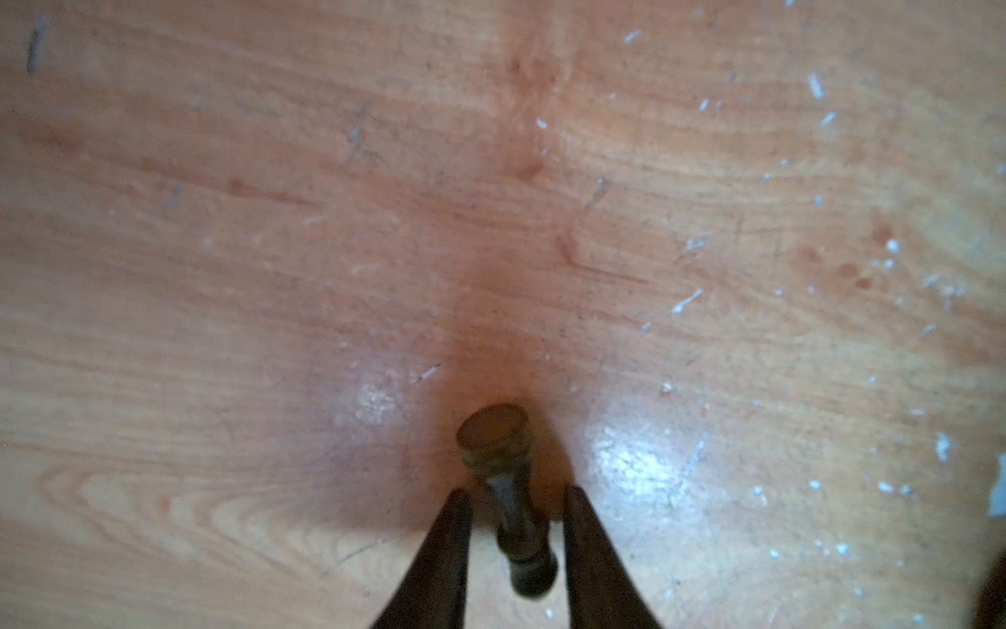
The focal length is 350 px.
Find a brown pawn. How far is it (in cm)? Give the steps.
Position in the image: (494, 433)
Endpoints: (487, 406), (530, 597)
Span in pixels = sqrt((530 - 487)^2 + (597 - 406)^2) = 196 px
Physical span ≈ 4.9 cm
Depth = focal length * physical span / span in pixels = 350 * 4.9 / 196 = 8.8 cm
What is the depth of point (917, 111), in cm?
8.1
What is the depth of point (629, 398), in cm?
9.2
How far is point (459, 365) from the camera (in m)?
0.089
